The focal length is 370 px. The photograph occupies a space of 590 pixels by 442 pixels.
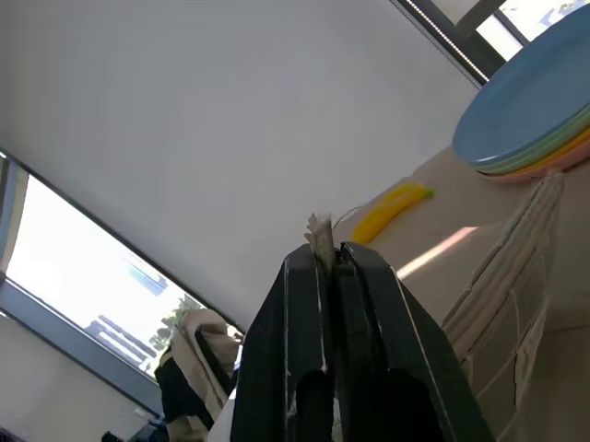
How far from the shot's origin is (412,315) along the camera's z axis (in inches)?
2.56

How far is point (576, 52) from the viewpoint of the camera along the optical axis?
351 mm

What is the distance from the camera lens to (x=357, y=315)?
67mm

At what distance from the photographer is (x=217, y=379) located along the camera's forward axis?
3.543ft

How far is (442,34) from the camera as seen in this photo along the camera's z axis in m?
0.736

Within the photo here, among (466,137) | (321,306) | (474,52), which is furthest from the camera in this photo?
(474,52)

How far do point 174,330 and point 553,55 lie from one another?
3.792 ft

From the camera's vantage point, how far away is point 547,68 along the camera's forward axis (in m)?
0.377

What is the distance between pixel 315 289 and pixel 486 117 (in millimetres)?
413

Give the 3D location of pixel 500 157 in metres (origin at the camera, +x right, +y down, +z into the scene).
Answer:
(0.189, -0.058, 0.326)

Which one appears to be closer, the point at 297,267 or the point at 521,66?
the point at 297,267

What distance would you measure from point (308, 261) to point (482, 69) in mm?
849

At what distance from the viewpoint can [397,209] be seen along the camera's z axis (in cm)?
57.6

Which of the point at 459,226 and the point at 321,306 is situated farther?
the point at 459,226

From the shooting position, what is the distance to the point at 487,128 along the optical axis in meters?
0.385

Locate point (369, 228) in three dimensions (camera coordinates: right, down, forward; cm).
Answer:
(12.9, 1.3, 60.3)

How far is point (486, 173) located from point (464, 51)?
0.513 metres

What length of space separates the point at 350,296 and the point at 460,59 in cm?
84.5

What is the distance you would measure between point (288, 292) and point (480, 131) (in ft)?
1.298

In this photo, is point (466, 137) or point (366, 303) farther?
point (466, 137)

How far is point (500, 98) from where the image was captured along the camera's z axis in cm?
40.6

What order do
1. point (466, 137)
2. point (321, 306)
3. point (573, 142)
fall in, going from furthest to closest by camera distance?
point (466, 137)
point (573, 142)
point (321, 306)

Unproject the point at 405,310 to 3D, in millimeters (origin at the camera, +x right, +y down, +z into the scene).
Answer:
(21, 16, 65)
